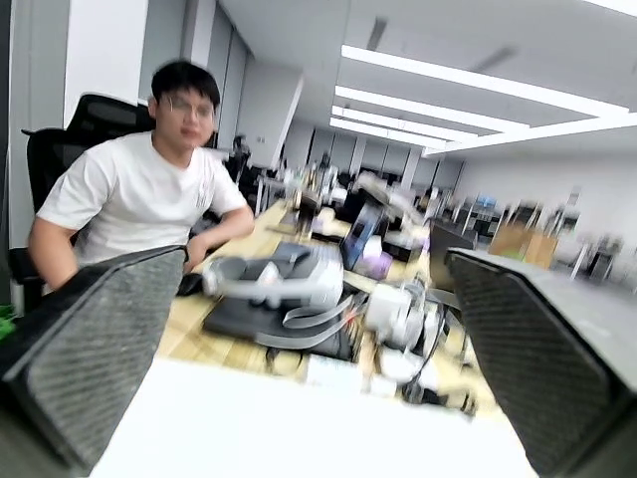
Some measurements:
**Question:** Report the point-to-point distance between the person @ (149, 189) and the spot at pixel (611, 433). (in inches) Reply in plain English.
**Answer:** The segment joining the person @ (149, 189) and the spot at pixel (611, 433) has a length of 42.9 in.

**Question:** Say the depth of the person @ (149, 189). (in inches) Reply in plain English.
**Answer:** The image puts the person @ (149, 189) at a depth of 37.5 in.

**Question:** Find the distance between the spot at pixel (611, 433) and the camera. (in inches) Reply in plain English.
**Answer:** The spot at pixel (611, 433) lies at roughly 1.8 in from the camera.

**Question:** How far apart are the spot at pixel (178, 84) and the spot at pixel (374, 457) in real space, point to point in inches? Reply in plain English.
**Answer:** Straight-line distance, the spot at pixel (178, 84) to the spot at pixel (374, 457): 39.4 in.

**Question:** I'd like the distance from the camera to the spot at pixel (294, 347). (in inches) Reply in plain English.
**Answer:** The spot at pixel (294, 347) has a depth from the camera of 20.2 in.

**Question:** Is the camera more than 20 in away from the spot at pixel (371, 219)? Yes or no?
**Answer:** Yes.

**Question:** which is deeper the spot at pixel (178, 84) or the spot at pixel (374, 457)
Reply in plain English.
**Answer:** Looking at the spot at pixel (178, 84) and the spot at pixel (374, 457), the one further back is the spot at pixel (178, 84).

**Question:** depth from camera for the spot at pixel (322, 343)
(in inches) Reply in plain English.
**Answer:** Measured from the camera, the spot at pixel (322, 343) is 21.2 in away.

